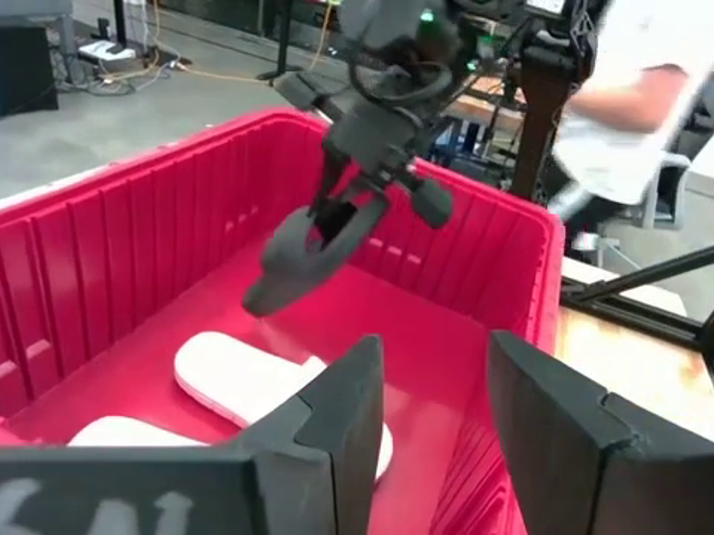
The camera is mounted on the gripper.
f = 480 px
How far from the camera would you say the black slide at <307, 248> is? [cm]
Approximately 46.4 centimetres
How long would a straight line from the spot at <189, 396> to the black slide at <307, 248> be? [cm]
Approximately 21.2 centimetres
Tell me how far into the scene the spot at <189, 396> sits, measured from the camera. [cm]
Approximately 52.6 centimetres
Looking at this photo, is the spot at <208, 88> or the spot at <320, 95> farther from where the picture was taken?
The spot at <208, 88>
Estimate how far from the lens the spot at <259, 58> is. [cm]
Approximately 516.8 centimetres
